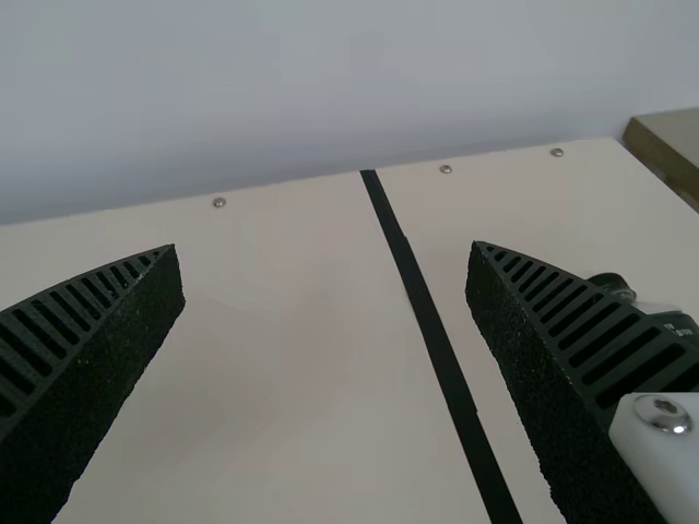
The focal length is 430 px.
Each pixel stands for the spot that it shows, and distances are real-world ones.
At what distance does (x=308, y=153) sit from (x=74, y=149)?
252mm

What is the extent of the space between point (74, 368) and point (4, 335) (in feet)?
0.046

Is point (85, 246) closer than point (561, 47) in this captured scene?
Yes

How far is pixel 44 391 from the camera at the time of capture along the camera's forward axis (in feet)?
0.226

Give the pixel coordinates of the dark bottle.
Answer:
(614, 286)

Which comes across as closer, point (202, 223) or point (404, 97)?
point (202, 223)

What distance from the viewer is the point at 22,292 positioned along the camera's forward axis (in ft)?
1.299

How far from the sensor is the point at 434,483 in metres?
0.280

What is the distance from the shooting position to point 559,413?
0.241 ft

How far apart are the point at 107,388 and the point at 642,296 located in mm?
416

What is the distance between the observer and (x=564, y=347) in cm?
7.9

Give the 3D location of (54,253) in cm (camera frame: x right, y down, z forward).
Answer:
(-29.8, -0.8, 42.7)

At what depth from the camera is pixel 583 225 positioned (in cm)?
42.5

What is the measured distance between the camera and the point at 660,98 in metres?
0.560

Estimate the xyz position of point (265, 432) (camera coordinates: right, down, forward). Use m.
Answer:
(-0.060, 0.122, 0.305)

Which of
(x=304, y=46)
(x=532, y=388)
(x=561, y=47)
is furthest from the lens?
(x=561, y=47)

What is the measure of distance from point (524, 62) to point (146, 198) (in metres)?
0.471

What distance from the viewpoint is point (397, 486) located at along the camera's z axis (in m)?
0.279
